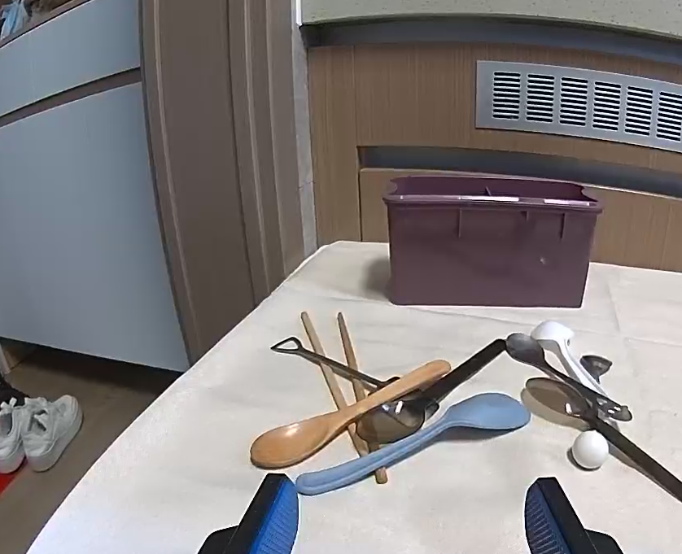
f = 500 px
Q: The can at (x=589, y=16) is less than 900 millimetres from camera, true? Write 1 for yes and 0 for no.
A: I can't find the can in this picture.
Q: How far is it from the dark metal spoon at (x=395, y=421) over to the spot at (x=602, y=494)?
A: approximately 129 millimetres
Q: Tell me the distance between the camera and the spot at (x=201, y=243).
A: approximately 572 millimetres
Q: In this picture, how far from the camera is the small grey metal spoon at (x=525, y=346)?
A: approximately 362 millimetres
Q: What's the depth of the spot at (x=455, y=225) in this frame?
A: approximately 412 millimetres
